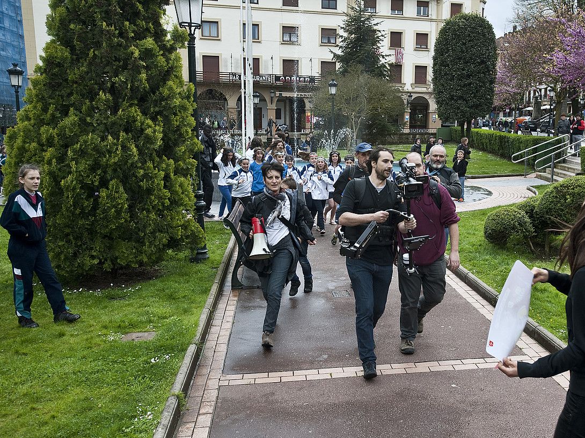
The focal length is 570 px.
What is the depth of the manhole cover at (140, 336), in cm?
614.8
